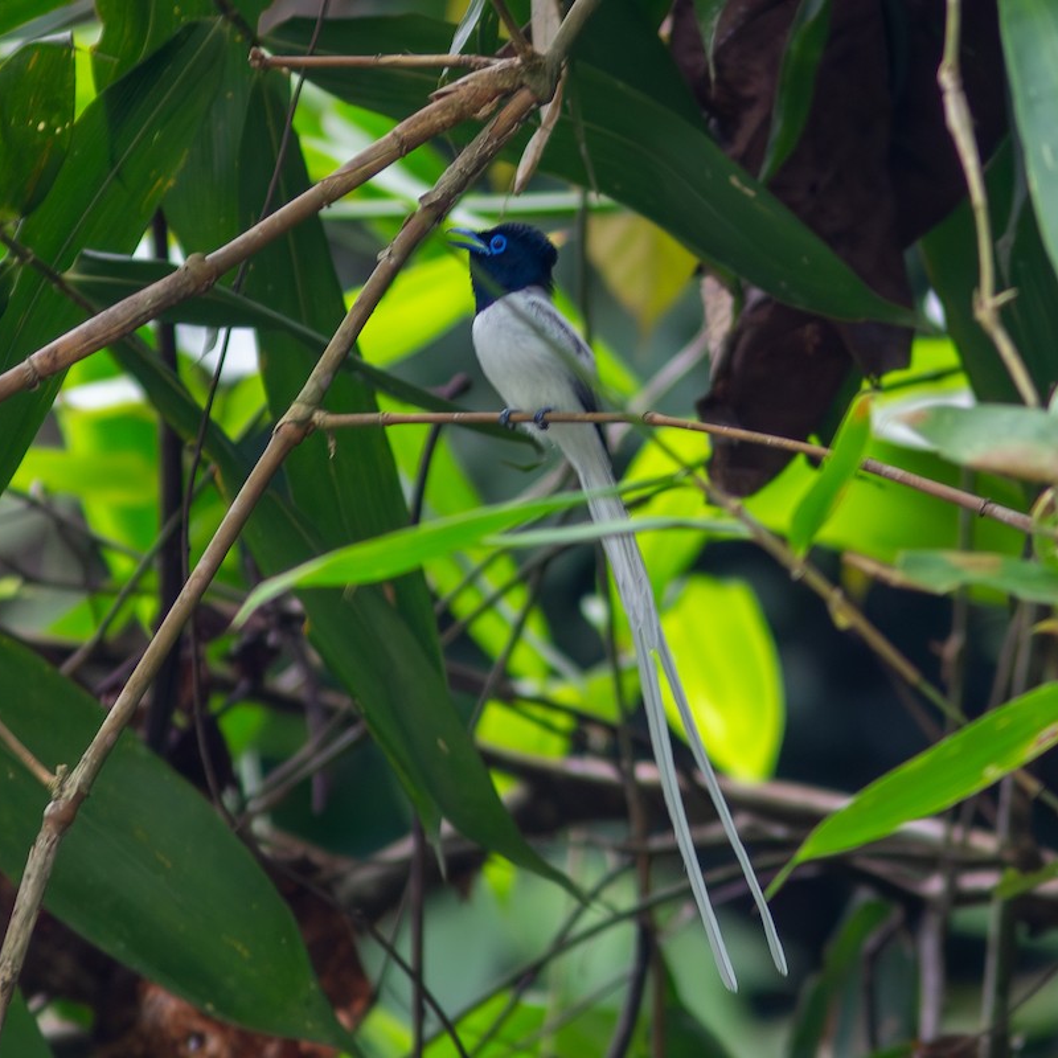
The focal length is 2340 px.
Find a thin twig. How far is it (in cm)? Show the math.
Pixel: (364, 61)
Endpoints: (250, 61), (501, 61)
Span in pixels = 501 - 250 = 251 px
Physical span ~ 11.2 cm
Distance = focal length * physical span / span in pixels = 2340 * 11.2 / 251 = 104.4 cm
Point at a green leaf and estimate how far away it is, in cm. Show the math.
Pixel: (351, 516)
Endpoints: (255, 90), (521, 865)
Span in pixels = sqrt((521 - 255)**2 + (865 - 90)**2) = 819 px
Physical span ~ 41.7 cm
Distance = focal length * physical span / span in pixels = 2340 * 41.7 / 819 = 119.1 cm
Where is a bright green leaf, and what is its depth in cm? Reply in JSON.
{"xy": [41, 312], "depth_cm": 114.2}
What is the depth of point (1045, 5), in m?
0.89
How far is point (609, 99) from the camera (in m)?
1.17
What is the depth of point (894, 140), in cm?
123.1
